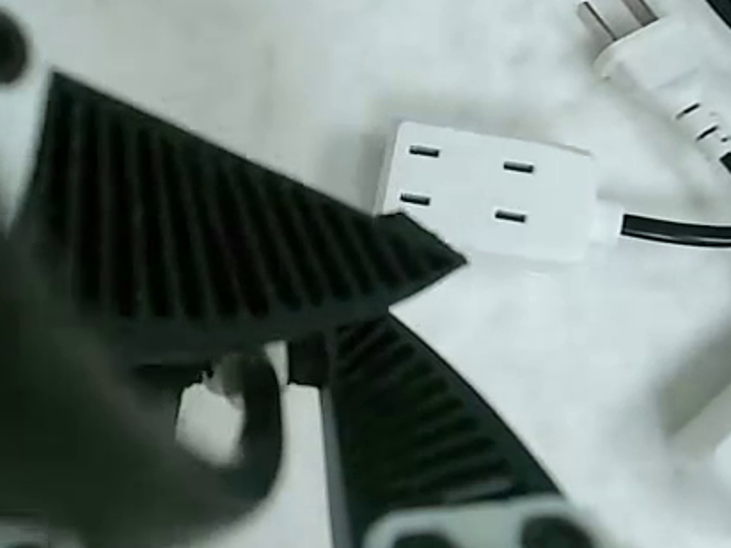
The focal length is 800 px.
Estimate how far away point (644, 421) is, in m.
0.190
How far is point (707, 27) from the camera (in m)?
0.220
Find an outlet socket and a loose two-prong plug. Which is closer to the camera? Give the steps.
Outlet socket: pixel (488, 197), depth ≈ 18.3 cm
Loose two-prong plug: pixel (641, 46), depth ≈ 20.5 cm
Compare the depths: 18.3 < 20.5
Closer: outlet socket
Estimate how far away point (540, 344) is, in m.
0.196
